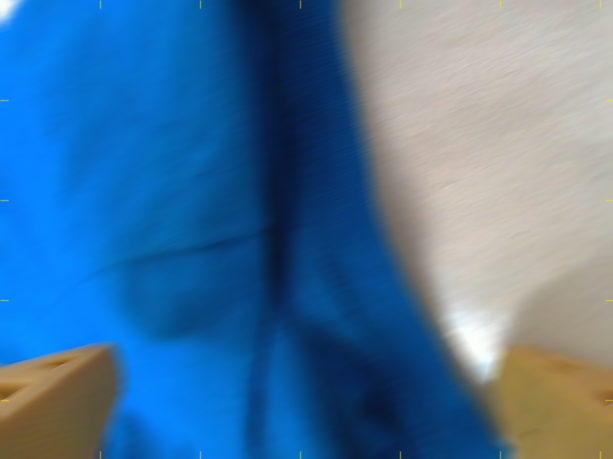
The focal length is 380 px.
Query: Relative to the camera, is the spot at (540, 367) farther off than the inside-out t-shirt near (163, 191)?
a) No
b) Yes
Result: a)
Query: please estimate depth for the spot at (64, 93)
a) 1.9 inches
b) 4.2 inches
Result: b)
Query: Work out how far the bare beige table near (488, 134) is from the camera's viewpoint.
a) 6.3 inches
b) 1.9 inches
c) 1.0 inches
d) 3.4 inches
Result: d)
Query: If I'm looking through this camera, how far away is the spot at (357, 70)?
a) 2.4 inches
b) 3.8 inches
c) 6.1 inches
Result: b)
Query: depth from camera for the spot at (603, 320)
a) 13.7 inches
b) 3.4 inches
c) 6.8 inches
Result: b)
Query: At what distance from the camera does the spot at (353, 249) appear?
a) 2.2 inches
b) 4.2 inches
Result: b)
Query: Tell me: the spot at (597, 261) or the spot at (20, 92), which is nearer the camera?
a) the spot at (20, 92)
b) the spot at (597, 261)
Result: b)
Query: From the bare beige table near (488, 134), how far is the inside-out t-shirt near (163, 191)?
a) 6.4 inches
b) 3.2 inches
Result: b)
